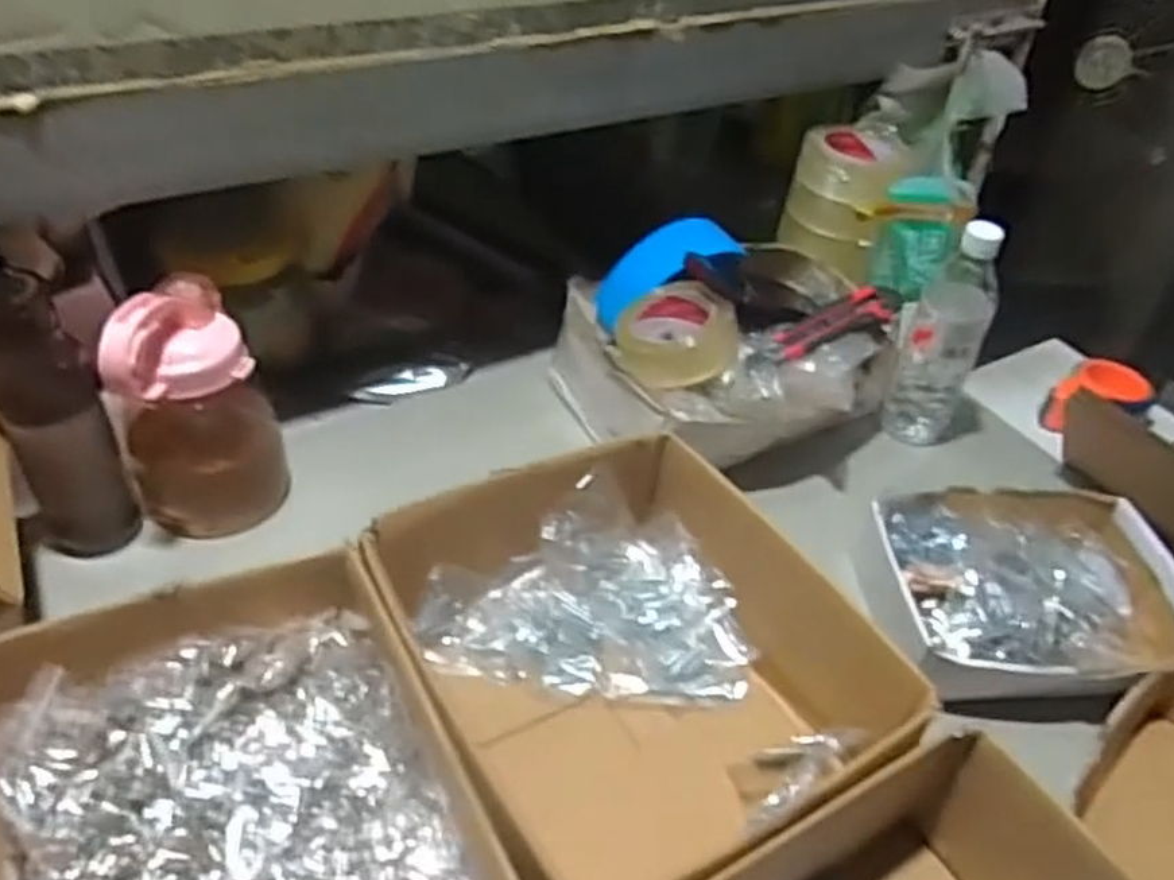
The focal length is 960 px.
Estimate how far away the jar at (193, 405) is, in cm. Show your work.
Endpoints: (153, 289), (233, 535)
Physical size ≈ 20.3 cm
Size in pixels = √((233 − 153)² + (535 − 289)²) = 259 px
Distance from the camera = focal length × physical size / size in pixels = 960 × 20.3 / 259 = 75.2 cm
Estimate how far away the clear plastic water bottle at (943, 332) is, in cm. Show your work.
Endpoints: (985, 220), (900, 441)
Physical size ≈ 22.5 cm
Size in pixels = √((985 − 900)² + (441 − 220)²) = 237 px
Distance from the camera = focal length × physical size / size in pixels = 960 × 22.5 / 237 = 91.1 cm
